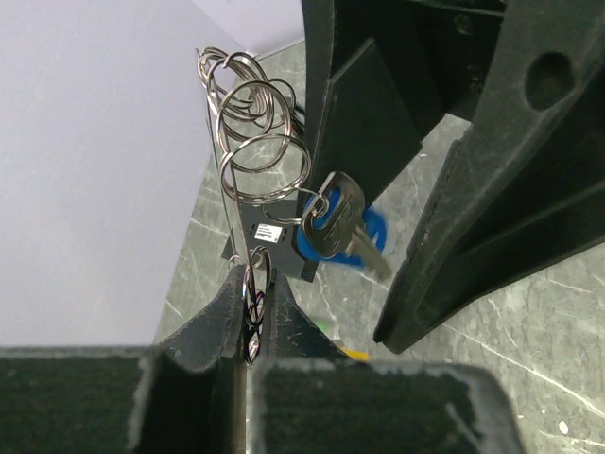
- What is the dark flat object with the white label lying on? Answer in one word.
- Floor
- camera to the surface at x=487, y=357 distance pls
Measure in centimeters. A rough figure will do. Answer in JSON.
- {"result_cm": 36}
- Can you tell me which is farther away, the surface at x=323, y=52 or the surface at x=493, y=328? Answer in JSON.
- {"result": "surface at x=493, y=328"}
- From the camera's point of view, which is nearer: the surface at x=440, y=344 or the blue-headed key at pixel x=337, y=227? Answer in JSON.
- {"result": "blue-headed key at pixel x=337, y=227"}
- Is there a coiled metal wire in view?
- Yes, there is
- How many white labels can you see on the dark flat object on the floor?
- One
